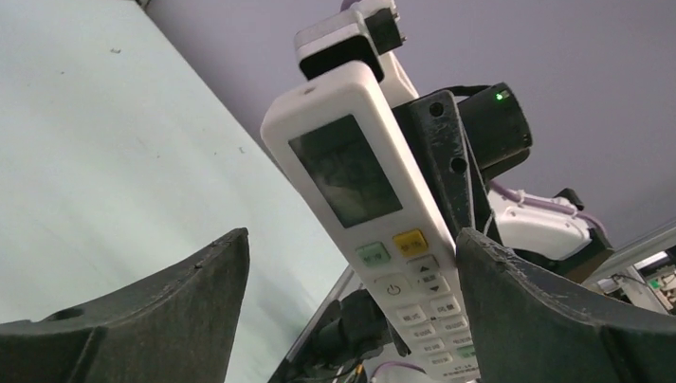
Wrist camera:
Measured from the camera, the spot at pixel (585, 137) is 69.9 centimeters away.
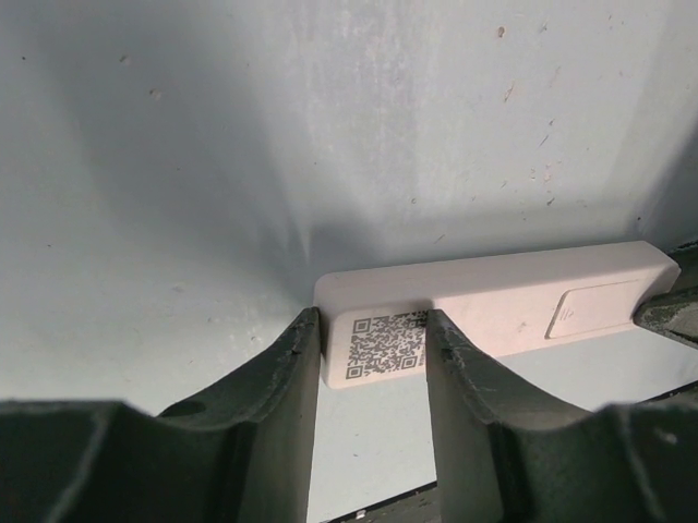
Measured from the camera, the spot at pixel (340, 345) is 14.3 centimeters away.
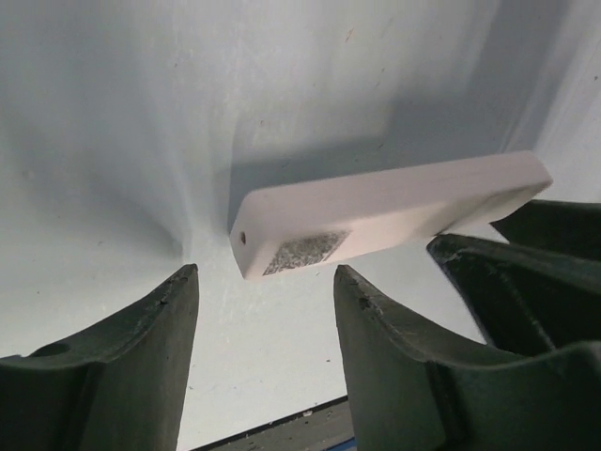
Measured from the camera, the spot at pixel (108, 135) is 11.5 centimeters away.
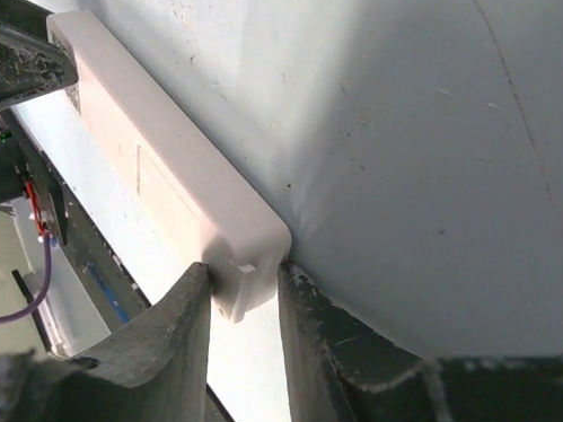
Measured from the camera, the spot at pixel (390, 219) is 10.9 centimeters away.
